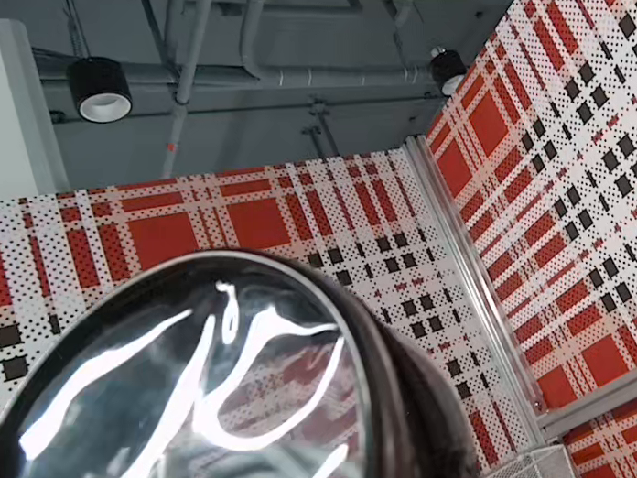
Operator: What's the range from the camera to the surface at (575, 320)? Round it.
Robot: roughly 79 cm
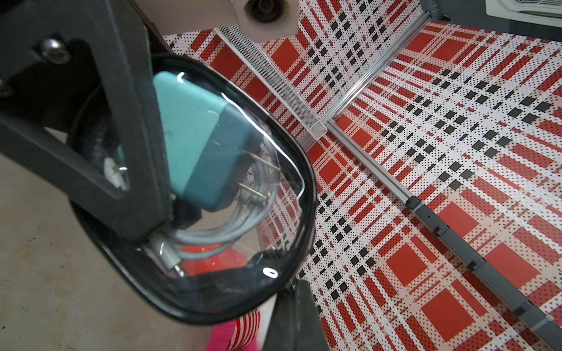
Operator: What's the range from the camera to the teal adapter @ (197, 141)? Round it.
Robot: roughly 9 cm
